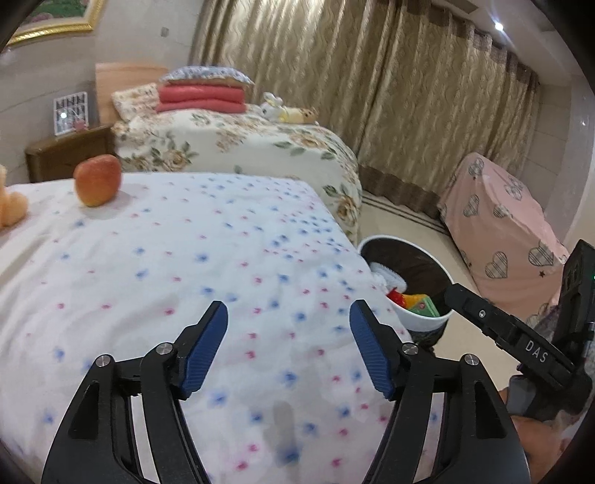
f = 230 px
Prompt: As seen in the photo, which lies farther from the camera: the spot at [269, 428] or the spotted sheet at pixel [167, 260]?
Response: Of the spot at [269, 428] and the spotted sheet at pixel [167, 260], the more distant from the viewpoint is the spotted sheet at pixel [167, 260].

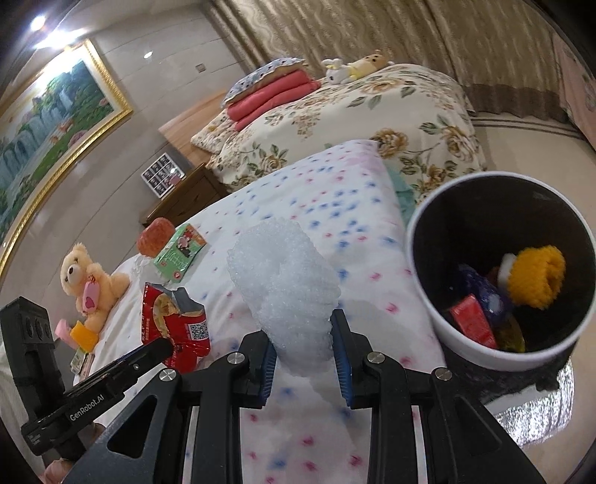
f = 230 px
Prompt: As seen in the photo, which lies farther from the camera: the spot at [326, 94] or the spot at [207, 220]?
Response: Of the spot at [326, 94] and the spot at [207, 220], the more distant from the viewpoint is the spot at [326, 94].

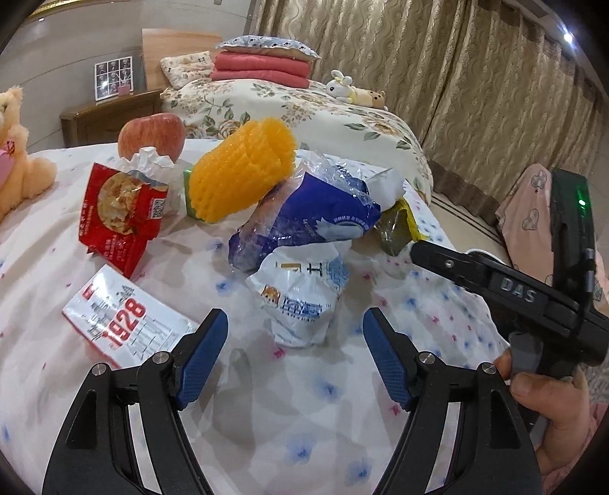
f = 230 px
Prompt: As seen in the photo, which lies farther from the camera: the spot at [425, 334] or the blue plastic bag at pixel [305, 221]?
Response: Of the spot at [425, 334] and the blue plastic bag at pixel [305, 221], the more distant from the viewpoint is the spot at [425, 334].

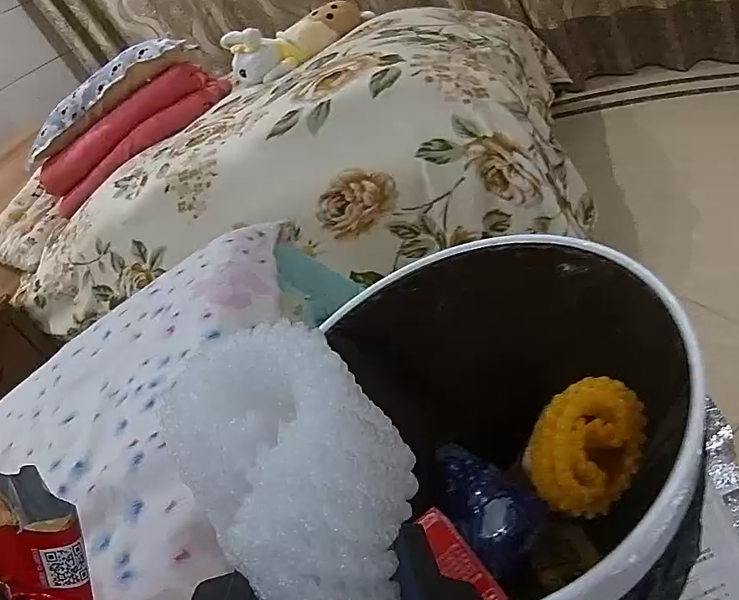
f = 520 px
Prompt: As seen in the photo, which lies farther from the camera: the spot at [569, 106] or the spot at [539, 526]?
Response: Of the spot at [569, 106] and the spot at [539, 526], the more distant from the viewpoint is the spot at [569, 106].

